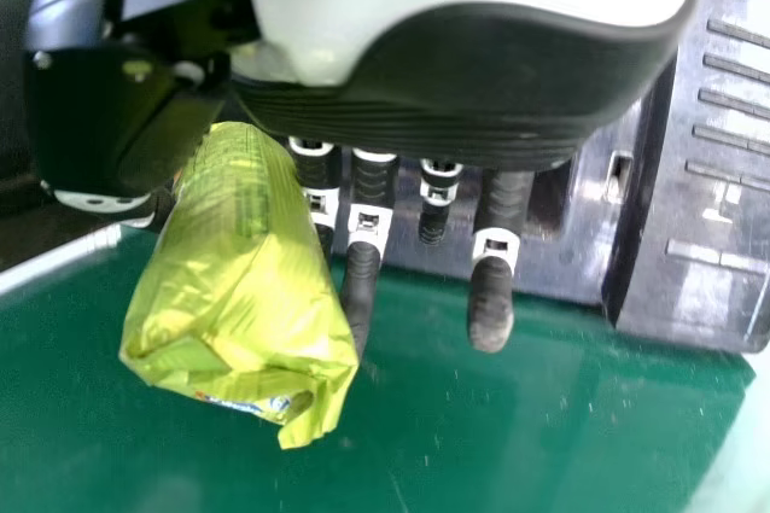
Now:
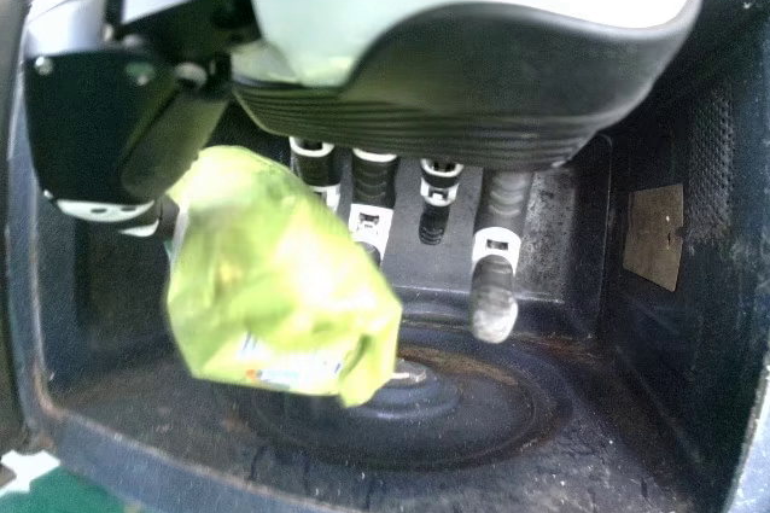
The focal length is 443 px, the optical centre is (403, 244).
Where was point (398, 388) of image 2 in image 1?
hidden
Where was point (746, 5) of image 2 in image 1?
out of view
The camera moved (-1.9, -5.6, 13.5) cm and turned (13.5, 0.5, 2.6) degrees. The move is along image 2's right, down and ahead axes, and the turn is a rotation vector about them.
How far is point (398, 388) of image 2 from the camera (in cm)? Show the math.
Same point in image 1: hidden, so can't triangulate
Estimated depth ≈ 26.1 cm
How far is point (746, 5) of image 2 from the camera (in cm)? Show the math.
Same point in image 1: out of view, so can't triangulate
Estimated depth ≈ 10.6 cm
